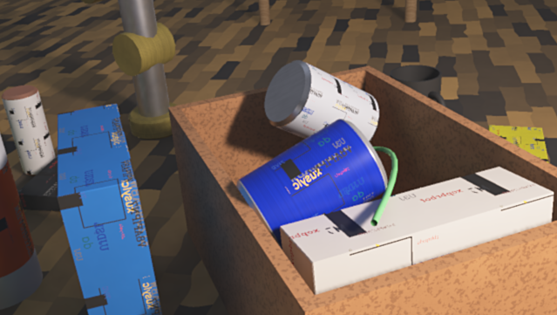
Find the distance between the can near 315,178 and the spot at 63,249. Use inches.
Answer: The estimated distance from the spot at 63,249 to the can near 315,178 is 16.1 inches.
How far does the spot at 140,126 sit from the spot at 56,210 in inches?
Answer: The direct distance between the spot at 56,210 and the spot at 140,126 works out to 9.3 inches.
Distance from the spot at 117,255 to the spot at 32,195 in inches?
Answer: The spot at 32,195 and the spot at 117,255 sit about 15.9 inches from each other.
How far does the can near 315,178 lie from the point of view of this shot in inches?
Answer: The picture puts the can near 315,178 at a depth of 19.1 inches.
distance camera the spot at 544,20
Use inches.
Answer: Measured from the camera, the spot at 544,20 is 58.6 inches away.
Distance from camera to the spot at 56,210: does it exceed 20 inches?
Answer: Yes.
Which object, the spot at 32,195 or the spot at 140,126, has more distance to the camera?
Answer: Between the spot at 32,195 and the spot at 140,126, the more distant from the lens is the spot at 140,126.
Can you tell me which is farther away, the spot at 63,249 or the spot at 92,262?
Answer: Given the spot at 63,249 and the spot at 92,262, the farther one from the lens is the spot at 63,249.
